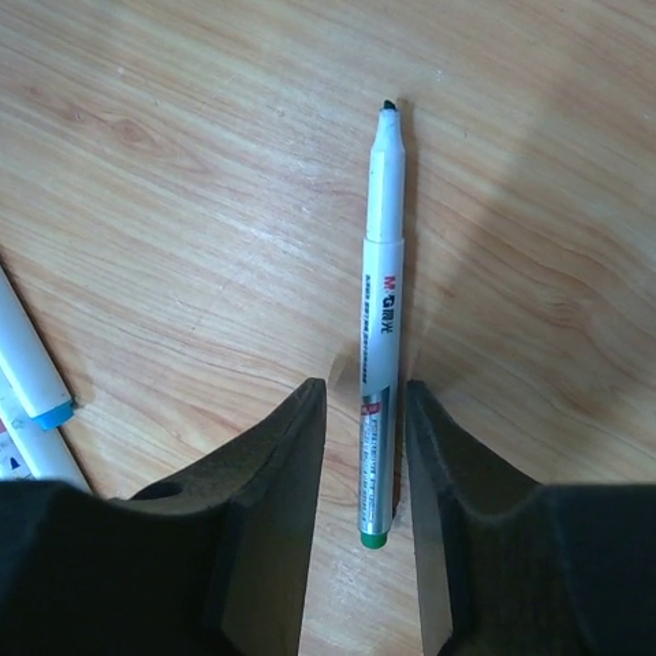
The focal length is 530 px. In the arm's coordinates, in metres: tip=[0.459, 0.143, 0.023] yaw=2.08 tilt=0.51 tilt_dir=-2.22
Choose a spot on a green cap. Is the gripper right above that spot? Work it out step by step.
Green cap: pixel (372, 540)
Going straight down, the gripper lands at: (365, 394)
Gap right in the picture ≈ 0.002 m
Gap up in the picture ≈ -0.049 m
Picture right, in the arm's axes = (cos(yaw), sin(yaw)) = (cos(2.08), sin(2.08)) = (-0.487, 0.873)
Picture up, in the arm's axes = (-sin(yaw), cos(yaw)) = (-0.873, -0.487)
Move = gap right × picture right + gap up × picture up = 0.002 × (-0.487, 0.873) + (-0.049) × (-0.873, -0.487) = (0.042, 0.026) m
Goal = tip + move = (0.459, 0.143) + (0.042, 0.026) = (0.501, 0.169) m
Length of the move = √(0.042² + 0.026²) = 0.049 m
Lined up (within 0.02 m)? 0.049 ≥ 0.02, so no
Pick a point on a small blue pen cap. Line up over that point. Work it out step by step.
Small blue pen cap: pixel (59, 416)
Going straight down, the gripper lands at: (365, 394)
Gap right in the picture ≈ -0.108 m
Gap up in the picture ≈ -0.023 m
Picture right, in the arm's axes = (cos(yaw), sin(yaw)) = (cos(2.08), sin(2.08)) = (-0.487, 0.873)
Picture up, in the arm's axes = (-sin(yaw), cos(yaw)) = (-0.873, -0.487)
Move = gap right × picture right + gap up × picture up = -0.108 × (-0.487, 0.873) + (-0.023) × (-0.873, -0.487) = (0.073, -0.083) m
Goal = tip + move = (0.459, 0.143) + (0.073, -0.083) = (0.532, 0.060) m
Length of the move = √(0.073² + (-0.083)²) = 0.111 m
Already lined up (within 0.02 m)? 0.111 ≥ 0.02, so no
